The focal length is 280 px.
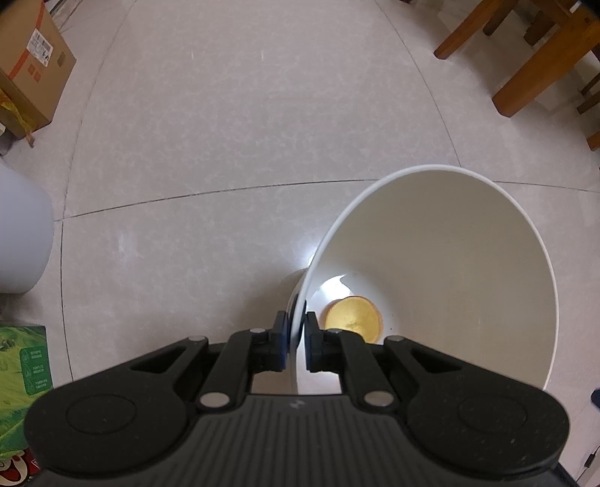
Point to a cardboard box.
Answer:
[30, 75]

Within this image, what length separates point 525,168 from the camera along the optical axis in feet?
1.658

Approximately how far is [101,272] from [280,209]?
0.306 m

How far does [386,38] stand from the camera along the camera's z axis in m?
0.522

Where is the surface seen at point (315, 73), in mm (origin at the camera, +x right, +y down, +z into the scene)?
(32, -349, 470)

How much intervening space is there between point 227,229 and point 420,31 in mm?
765

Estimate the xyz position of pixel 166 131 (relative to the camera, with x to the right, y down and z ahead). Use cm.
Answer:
(-23.3, -20.9, 41.8)

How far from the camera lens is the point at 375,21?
21.19 inches

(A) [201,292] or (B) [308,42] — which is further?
(B) [308,42]

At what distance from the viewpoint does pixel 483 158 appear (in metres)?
0.483

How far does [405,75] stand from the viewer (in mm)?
496

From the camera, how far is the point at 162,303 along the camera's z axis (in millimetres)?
367

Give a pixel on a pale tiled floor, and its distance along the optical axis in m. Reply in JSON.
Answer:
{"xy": [225, 131], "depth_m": 0.427}

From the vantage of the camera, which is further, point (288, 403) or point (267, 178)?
point (267, 178)

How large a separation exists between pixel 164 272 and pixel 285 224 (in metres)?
0.193

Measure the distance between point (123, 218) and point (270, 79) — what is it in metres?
0.364

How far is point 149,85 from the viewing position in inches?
17.12

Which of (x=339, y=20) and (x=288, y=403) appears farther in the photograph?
(x=339, y=20)

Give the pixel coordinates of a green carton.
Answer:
[23,375]

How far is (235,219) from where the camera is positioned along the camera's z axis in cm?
39.9
